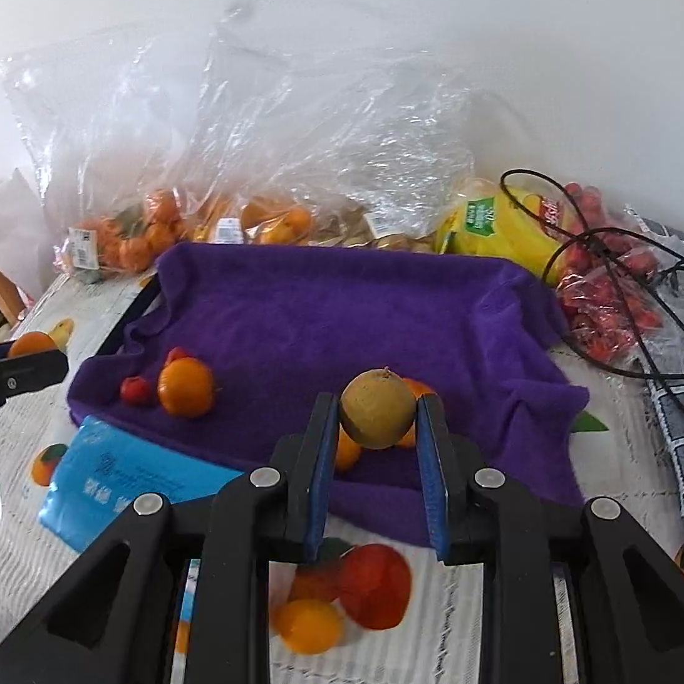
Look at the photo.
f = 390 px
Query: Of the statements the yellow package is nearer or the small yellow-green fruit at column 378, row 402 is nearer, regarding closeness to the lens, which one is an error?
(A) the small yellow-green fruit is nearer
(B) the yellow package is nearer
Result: B
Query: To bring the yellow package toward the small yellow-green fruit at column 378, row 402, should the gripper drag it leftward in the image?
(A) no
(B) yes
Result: B
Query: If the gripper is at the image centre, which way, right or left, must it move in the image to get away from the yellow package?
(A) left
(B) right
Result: A
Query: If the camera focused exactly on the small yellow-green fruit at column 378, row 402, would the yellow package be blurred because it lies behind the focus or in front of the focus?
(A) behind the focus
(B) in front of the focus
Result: A
